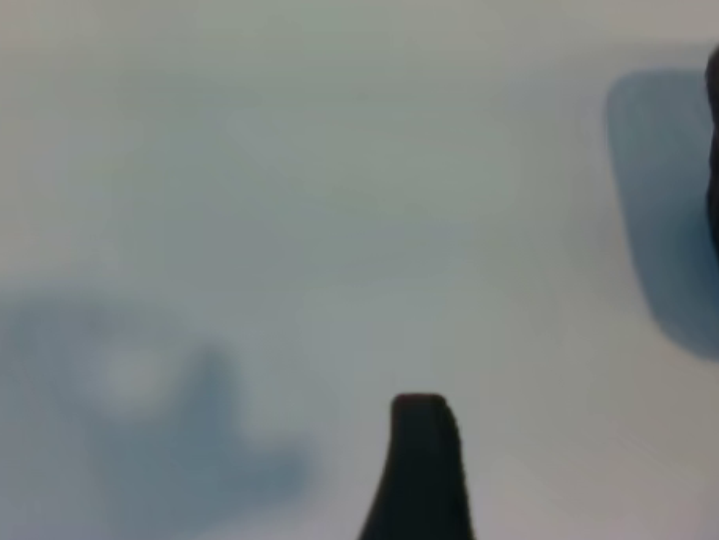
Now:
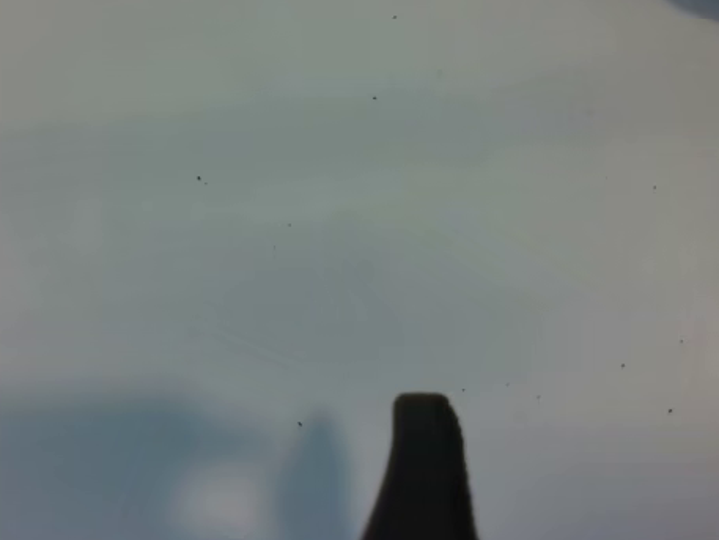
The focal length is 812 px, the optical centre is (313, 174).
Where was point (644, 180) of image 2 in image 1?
[598, 510]
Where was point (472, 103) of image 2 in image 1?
[468, 401]
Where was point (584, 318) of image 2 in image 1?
out of view
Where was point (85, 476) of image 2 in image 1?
out of view
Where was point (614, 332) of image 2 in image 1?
out of view
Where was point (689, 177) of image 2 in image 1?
[638, 515]
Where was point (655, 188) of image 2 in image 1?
[606, 520]
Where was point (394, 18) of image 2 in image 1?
[417, 298]
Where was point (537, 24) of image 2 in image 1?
[538, 330]
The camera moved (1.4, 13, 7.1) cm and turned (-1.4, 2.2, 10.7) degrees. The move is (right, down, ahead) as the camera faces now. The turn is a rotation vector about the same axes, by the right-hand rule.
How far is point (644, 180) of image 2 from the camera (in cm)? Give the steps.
In image 1: (598, 510)
Lens distortion: small
Corrected for the turn = (598, 510) rotated by (1.4, -2.2, -10.7) degrees = (615, 428)
Parallax in y = 428 − 180 = 248 px
Pixels from centre = 428 − 174 = 254 px
Depth = (focal length × move down − pixels from centre × move ahead) ÷ parallax = (812 × 13 − 254 × 7.1) ÷ 248 = (10556 − 1803.4) ÷ 248 = 8752.6 ÷ 248 = 35.3 cm
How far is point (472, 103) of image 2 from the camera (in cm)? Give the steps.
In image 1: (468, 401)
Lens distortion: small
Corrected for the turn = (468, 401) rotated by (1.4, -2.2, -10.7) degrees = (472, 349)
Parallax in y = 349 − 103 = 246 px
Pixels from centre = 349 − 174 = 175 px
Depth = (focal length × move down − pixels from centre × move ahead) ÷ parallax = (812 × 13 − 175 × 7.1) ÷ 246 = (10556 − 1242.5) ÷ 246 = 9313.5 ÷ 246 = 37.9 cm
